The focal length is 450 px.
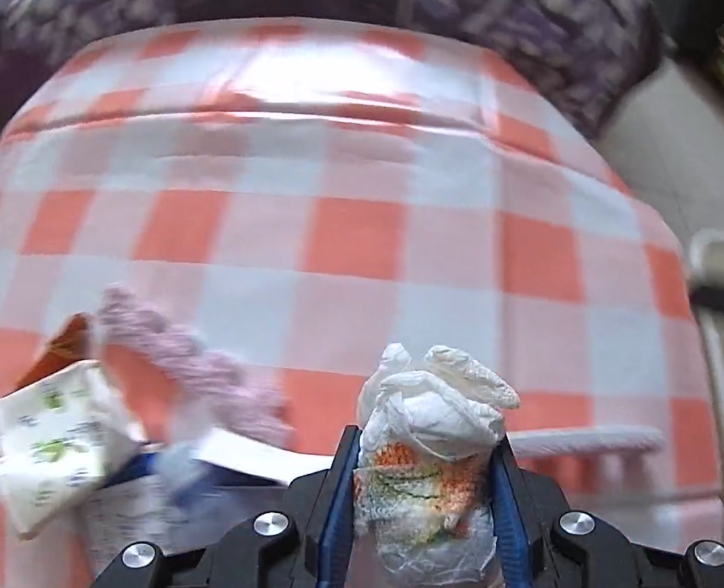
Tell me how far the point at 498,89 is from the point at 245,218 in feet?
0.784

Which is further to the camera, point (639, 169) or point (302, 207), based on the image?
point (639, 169)

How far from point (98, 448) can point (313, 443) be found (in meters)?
0.106

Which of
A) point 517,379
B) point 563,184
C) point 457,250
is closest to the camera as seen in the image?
point 517,379

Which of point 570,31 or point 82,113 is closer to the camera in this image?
point 82,113

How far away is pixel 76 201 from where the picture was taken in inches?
11.09

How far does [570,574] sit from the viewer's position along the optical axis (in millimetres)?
59

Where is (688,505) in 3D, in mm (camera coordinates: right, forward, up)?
(184, 185, -120)

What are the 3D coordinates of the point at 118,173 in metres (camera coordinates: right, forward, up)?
(-0.183, 0.291, 0.092)

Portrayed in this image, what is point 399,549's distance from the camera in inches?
3.55

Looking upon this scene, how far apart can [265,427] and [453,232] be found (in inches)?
6.10

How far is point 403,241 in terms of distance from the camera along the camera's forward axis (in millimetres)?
263

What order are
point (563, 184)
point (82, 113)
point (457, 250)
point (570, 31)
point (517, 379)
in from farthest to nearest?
point (570, 31) > point (82, 113) > point (563, 184) > point (457, 250) > point (517, 379)

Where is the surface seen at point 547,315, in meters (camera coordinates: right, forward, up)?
(0.106, 0.241, -0.011)

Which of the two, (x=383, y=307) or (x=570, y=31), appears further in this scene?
(x=570, y=31)

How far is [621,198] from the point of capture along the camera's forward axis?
0.964 ft

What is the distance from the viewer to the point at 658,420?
0.210 m

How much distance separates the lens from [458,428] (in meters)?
0.094

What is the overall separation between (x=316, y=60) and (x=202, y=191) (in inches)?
6.17

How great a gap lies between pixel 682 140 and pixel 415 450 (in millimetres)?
977

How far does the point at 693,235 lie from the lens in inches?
23.78

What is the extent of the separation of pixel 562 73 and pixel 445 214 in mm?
303

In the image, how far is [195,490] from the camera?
163mm
